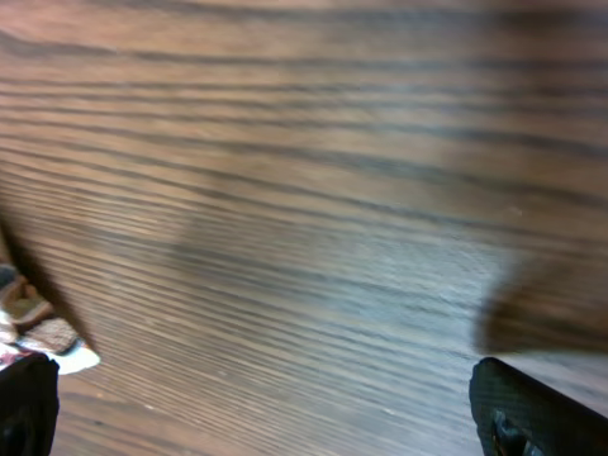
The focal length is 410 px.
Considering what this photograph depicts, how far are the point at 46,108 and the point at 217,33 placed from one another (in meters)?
0.070

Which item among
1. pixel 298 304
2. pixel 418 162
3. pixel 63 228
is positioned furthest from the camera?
pixel 63 228

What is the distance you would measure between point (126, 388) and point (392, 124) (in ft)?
0.537

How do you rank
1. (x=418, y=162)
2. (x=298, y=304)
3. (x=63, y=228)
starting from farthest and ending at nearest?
(x=63, y=228), (x=298, y=304), (x=418, y=162)

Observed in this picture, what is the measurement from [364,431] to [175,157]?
0.105m

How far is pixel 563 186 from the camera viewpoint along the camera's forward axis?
8.5 centimetres

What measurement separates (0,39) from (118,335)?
11.4cm

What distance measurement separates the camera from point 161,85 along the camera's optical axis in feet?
0.354

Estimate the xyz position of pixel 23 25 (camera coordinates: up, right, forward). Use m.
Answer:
(0.061, -0.084, 0.116)

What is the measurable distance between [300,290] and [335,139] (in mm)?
46

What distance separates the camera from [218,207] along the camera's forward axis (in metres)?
0.118

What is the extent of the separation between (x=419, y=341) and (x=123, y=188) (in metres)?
0.100

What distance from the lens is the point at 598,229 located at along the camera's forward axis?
0.281 feet

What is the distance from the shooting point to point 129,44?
4.18 inches

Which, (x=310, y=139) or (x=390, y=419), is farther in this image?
(x=390, y=419)

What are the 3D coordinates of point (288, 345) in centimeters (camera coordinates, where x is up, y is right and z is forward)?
(-3.7, -0.5, 13.1)

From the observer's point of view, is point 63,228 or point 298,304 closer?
point 298,304

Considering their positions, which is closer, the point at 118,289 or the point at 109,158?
the point at 109,158

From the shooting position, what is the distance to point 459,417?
0.118 meters

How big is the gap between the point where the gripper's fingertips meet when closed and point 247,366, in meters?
0.051

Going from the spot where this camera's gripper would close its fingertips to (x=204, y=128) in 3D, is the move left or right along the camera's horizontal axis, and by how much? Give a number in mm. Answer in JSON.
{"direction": "left", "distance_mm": 20}

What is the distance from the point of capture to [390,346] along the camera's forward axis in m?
0.116

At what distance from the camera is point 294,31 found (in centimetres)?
9.0

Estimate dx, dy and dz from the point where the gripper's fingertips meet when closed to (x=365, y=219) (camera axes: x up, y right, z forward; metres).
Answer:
(0.036, 0.022, 0.008)

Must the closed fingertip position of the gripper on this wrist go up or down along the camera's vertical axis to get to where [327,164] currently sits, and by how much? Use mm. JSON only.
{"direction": "up", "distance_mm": 50}

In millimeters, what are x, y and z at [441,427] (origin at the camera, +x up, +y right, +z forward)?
(-58, 40, 122)

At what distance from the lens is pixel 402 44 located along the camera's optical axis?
0.084 metres
